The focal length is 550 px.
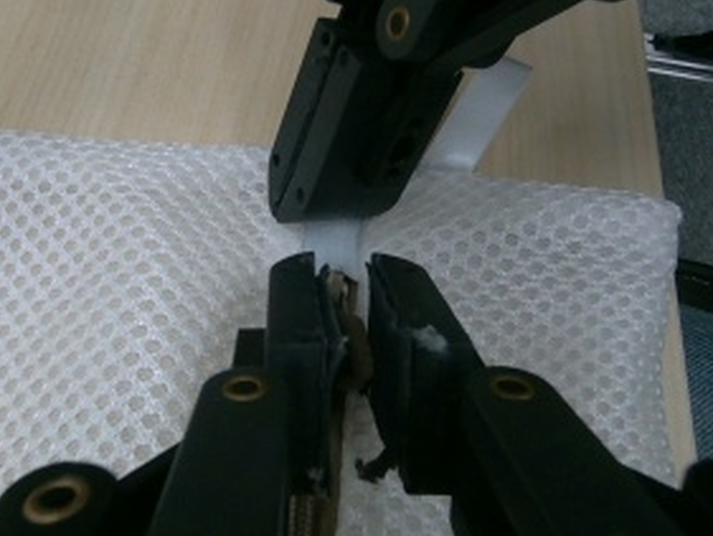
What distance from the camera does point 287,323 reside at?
0.248ft

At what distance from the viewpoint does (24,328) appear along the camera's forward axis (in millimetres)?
101

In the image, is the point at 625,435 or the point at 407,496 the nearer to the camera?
the point at 407,496

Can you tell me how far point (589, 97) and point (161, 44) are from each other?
114 mm

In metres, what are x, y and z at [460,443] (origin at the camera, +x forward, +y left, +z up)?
(0.068, -0.012, -0.021)

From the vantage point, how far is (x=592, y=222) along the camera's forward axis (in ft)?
0.386

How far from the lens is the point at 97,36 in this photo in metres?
0.136

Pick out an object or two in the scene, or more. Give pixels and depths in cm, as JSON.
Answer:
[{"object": "white strip", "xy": [488, 110], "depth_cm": 12.3}]

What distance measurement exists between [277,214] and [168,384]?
0.040 meters

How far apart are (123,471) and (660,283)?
4.27 inches

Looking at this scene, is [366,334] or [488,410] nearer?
[488,410]

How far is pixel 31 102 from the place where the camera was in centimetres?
12.4

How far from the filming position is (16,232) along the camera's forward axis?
108mm

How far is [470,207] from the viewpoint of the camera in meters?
0.121

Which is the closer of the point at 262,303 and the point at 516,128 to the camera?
the point at 262,303

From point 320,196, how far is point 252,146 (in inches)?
1.19

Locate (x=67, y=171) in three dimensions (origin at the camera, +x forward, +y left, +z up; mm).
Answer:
(116, 65, 22)

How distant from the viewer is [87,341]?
0.102 meters
